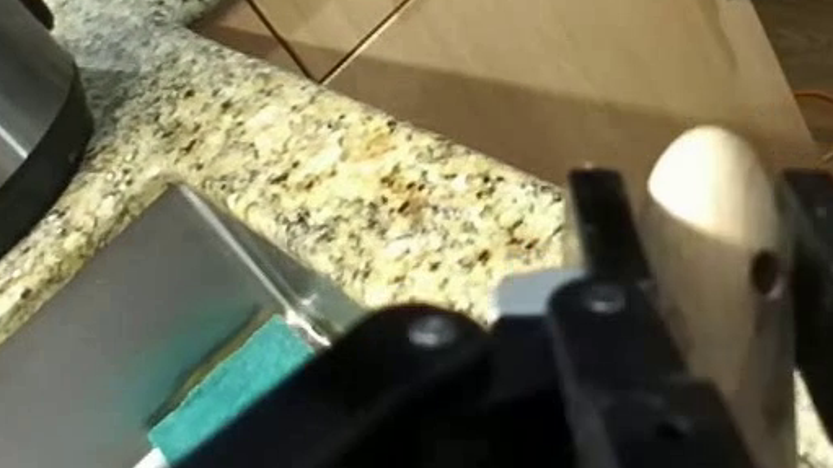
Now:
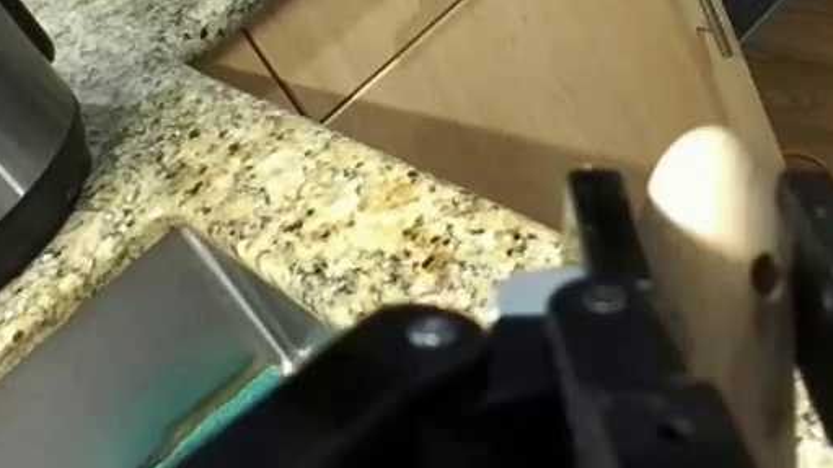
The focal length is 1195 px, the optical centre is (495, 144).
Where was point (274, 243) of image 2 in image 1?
[261, 195]
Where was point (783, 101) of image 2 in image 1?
[799, 41]
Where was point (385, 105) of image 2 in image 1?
[388, 60]
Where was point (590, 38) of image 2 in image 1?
out of view
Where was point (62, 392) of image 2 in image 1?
[73, 346]
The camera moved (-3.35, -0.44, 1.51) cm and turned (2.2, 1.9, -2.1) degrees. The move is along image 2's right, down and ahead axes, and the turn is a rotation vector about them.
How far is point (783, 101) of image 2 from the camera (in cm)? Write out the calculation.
Same point in image 1: (799, 41)
Lens distortion: small
With the camera's turn undone = (799, 41) rotated by (-2.2, -1.9, 2.1) degrees = (759, 98)
Shift in x = 759 − 783 = -24 px
Pixels from centre = 759 − 495 = 264 px
Depth = (focal length × move right − pixels from centre × move ahead) / shift = (1195 × (-3.35) − 264 × 1.51) / (-24) = (-4003.25 − 398.64) / (-24) = -4401.89 / (-24) = 183.4 cm
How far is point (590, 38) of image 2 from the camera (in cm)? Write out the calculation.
Same point in image 1: out of view, so can't triangulate
Depth by eye ≈ 119.3 cm
